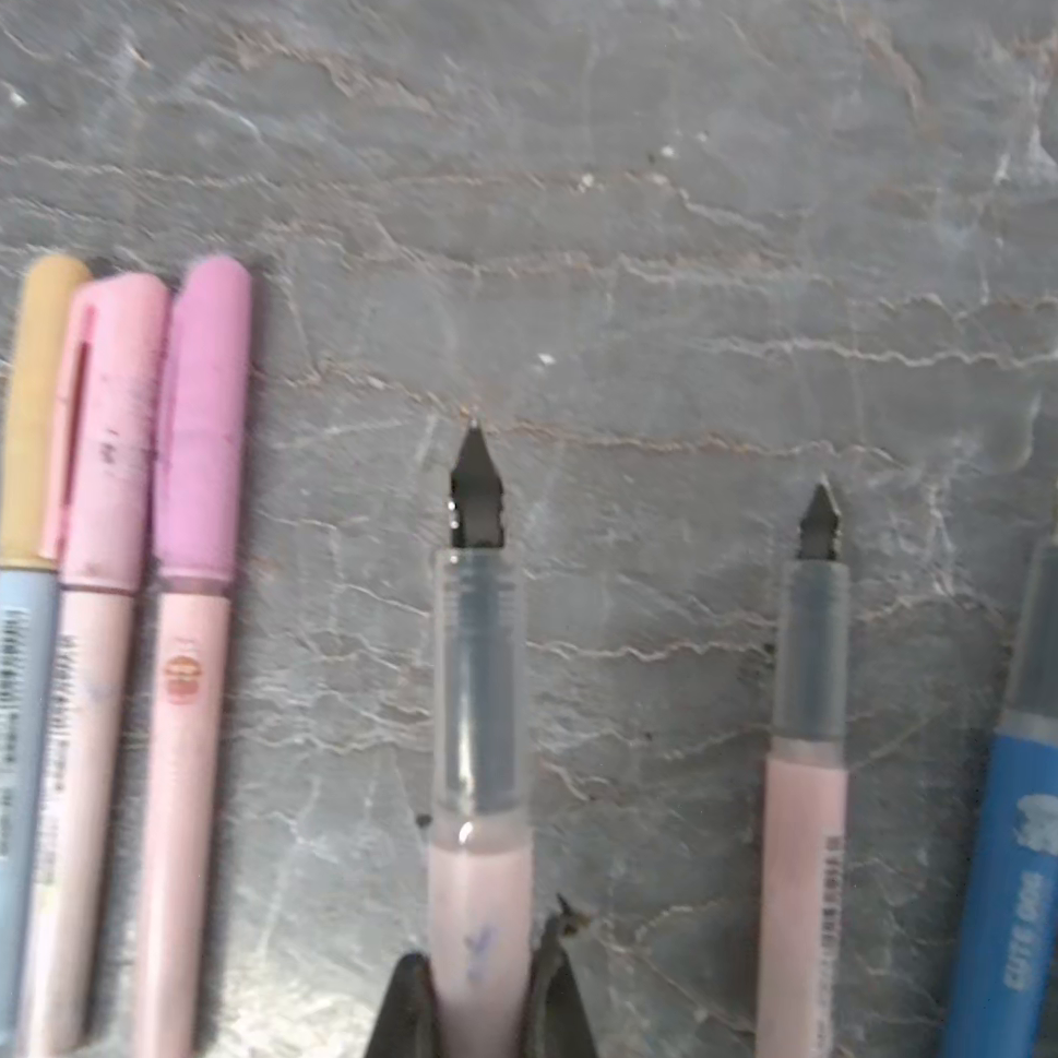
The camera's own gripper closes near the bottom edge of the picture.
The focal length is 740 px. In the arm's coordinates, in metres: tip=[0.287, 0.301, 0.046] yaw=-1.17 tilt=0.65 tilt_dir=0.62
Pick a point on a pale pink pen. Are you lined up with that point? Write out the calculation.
Pale pink pen: pixel (804, 770)
Where the gripper would land if it went straight down: (473, 1007)
Error right in the image ≈ 0.048 m
Error up in the image ≈ 0.026 m
Image right, in the arm's axes = (cos(yaw), sin(yaw)) = (cos(-1.17), sin(-1.17)) = (0.390, -0.921)
Image up, in the arm's axes = (-sin(yaw), cos(yaw)) = (0.921, 0.390)
Move = error right × image right + error up × image up = 0.048 × (0.390, -0.921) + 0.026 × (0.921, 0.390) = (0.043, -0.034) m
Target = tip + move = (0.287, 0.301) + (0.043, -0.034) = (0.330, 0.267) m
Distance to move = √(0.043² + (-0.034)²) = 0.055 m
Lined up (within 0.02 m)? 0.055 ≥ 0.02, so no
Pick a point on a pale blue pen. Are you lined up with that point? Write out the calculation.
Pale blue pen: pixel (25, 573)
Where the gripper would land if it went straight down: (473, 1007)
Error right in the image ≈ -0.090 m
Error up in the image ≈ 0.059 m
Image right, in the arm's axes = (cos(yaw), sin(yaw)) = (cos(-1.17), sin(-1.17)) = (0.390, -0.921)
Image up, in the arm's axes = (-sin(yaw), cos(yaw)) = (0.921, 0.390)
Move = error right × image right + error up × image up = -0.090 × (0.390, -0.921) + 0.059 × (0.921, 0.390) = (0.019, 0.106) m
Target = tip + move = (0.287, 0.301) + (0.019, 0.106) = (0.306, 0.407) m
Distance to move = √(0.019² + 0.106²) = 0.108 m
Lined up (within 0.02 m)? 0.108 ≥ 0.02, so no
